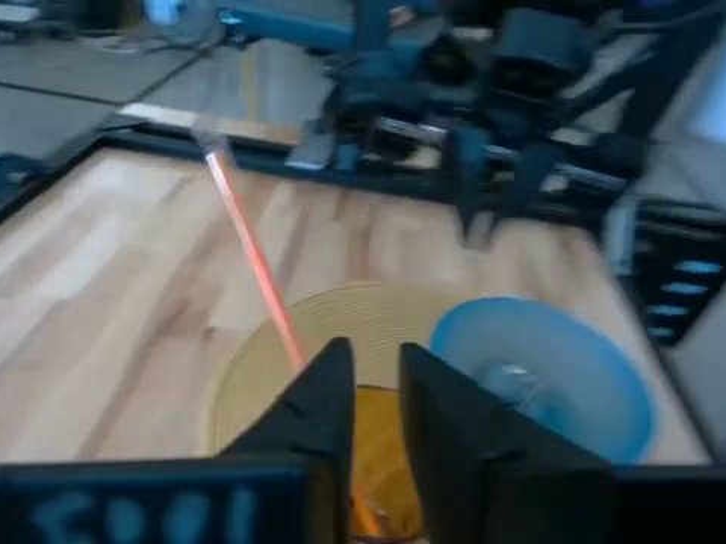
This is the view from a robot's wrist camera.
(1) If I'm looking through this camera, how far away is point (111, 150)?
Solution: about 0.807 meters
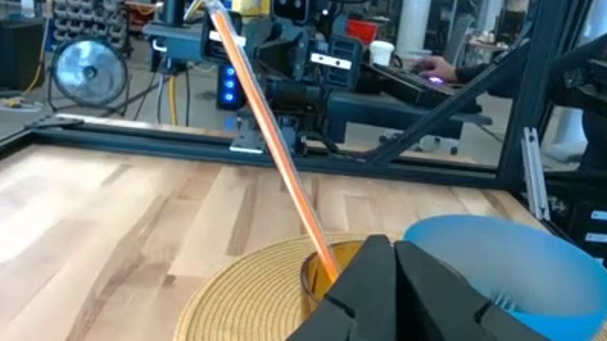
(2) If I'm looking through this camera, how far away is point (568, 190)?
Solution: about 0.834 meters
